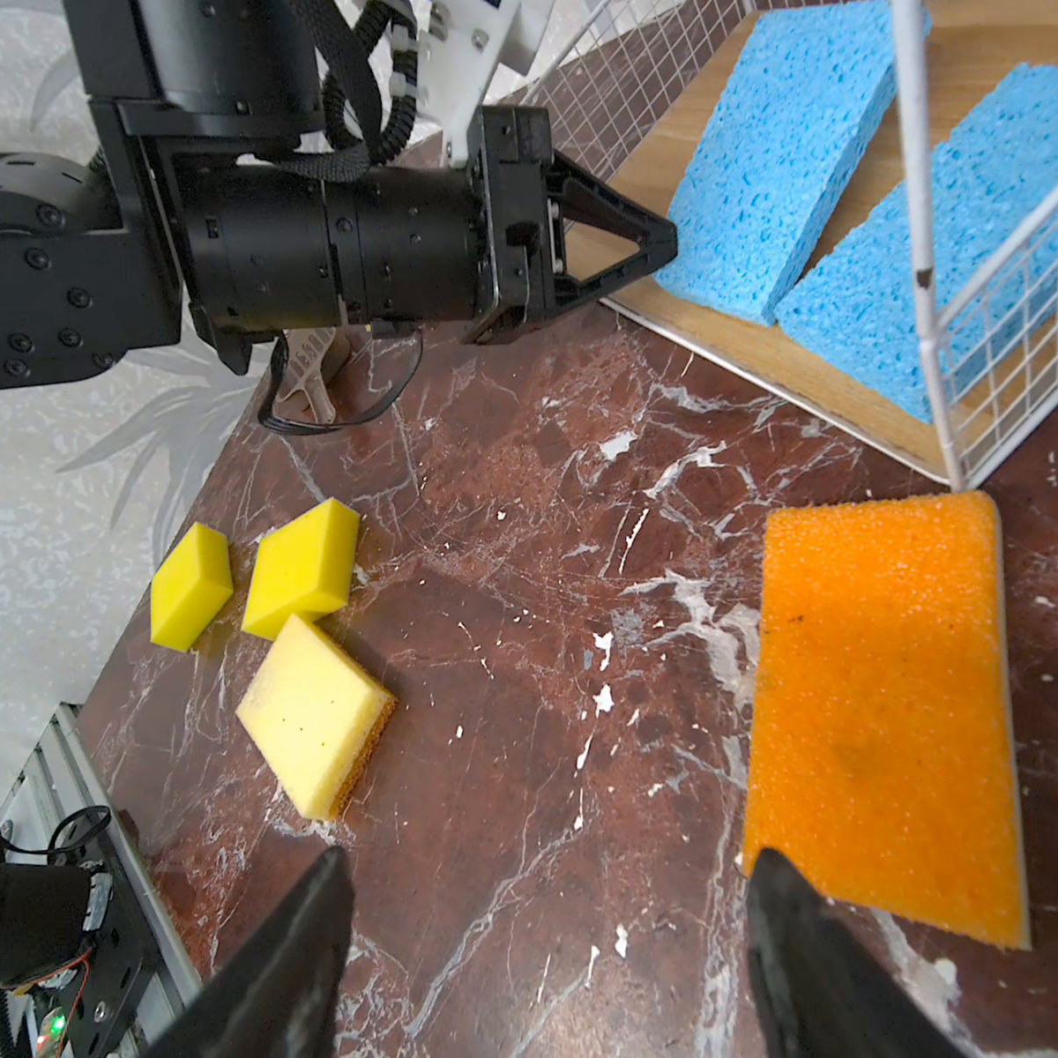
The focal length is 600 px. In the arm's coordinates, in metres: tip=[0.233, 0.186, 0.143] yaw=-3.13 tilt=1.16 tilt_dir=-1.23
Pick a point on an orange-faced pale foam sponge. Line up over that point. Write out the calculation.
Orange-faced pale foam sponge: at (883, 751)
Spot straight below the gripper: (795, 911)
Offset right in the picture ≈ 0.039 m
Offset up in the picture ≈ 0.037 m
Picture right, in the arm's axes = (cos(yaw), sin(yaw)) = (cos(-3.13), sin(-3.13)) = (-1.000, -0.012)
Picture up, in the arm's axes = (-sin(yaw), cos(yaw)) = (0.012, -1.000)
Move = offset right × picture right + offset up × picture up = 0.039 × (-1.000, -0.012) + 0.037 × (0.012, -1.000) = (-0.039, -0.037) m
New position = tip + move = (0.233, 0.186) + (-0.039, -0.037) = (0.194, 0.149) m
Distance to move = √((-0.039)² + (-0.037)²) = 0.054 m
Lined up before the move (within 0.02 m)? 0.054 ≥ 0.02, so no
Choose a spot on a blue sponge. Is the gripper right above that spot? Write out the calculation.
Blue sponge: at (807, 97)
Spot straight below the gripper: (795, 911)
Offset right in the picture ≈ 0.088 m
Offset up in the picture ≈ 0.275 m
Picture right, in the arm's axes = (cos(yaw), sin(yaw)) = (cos(-3.13), sin(-3.13)) = (-1.000, -0.012)
Picture up, in the arm's axes = (-sin(yaw), cos(yaw)) = (0.012, -1.000)
Move = offset right × picture right + offset up × picture up = 0.088 × (-1.000, -0.012) + 0.275 × (0.012, -1.000) = (-0.085, -0.276) m
New position = tip + move = (0.233, 0.186) + (-0.085, -0.276) = (0.148, -0.090) m
Distance to move = √((-0.085)² + (-0.276)²) = 0.289 m
Lined up (within 0.02 m)? 0.289 ≥ 0.02, so no
